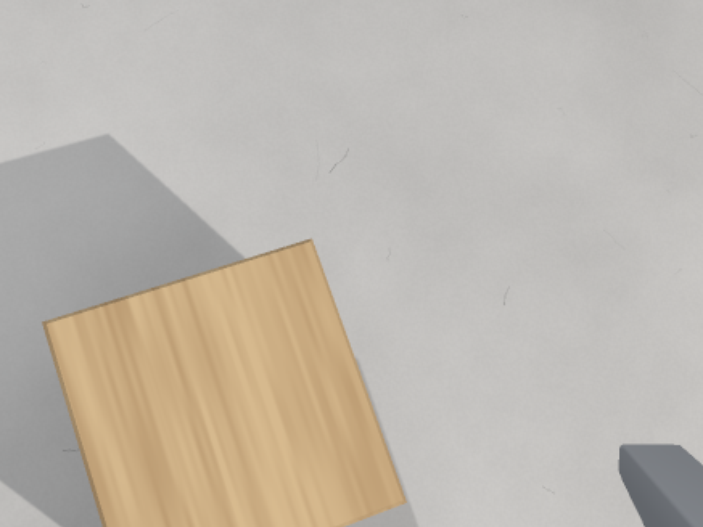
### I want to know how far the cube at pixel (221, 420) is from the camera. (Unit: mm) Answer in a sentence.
Relative to the camera, the cube at pixel (221, 420) sits at a depth of 178 mm.

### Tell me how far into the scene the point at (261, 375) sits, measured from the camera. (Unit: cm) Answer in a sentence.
The estimated depth of the point at (261, 375) from the camera is 18.1 cm.

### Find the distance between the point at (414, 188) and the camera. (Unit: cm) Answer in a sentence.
The distance from the camera to the point at (414, 188) is 25.1 cm.

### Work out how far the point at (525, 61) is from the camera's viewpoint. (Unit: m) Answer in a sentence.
Along the camera's viewing axis, the point at (525, 61) is 0.266 m out.

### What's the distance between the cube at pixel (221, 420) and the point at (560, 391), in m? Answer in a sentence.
Measured point to point, the cube at pixel (221, 420) and the point at (560, 391) are 0.102 m apart.

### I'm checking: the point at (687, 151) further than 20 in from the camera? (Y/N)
N.

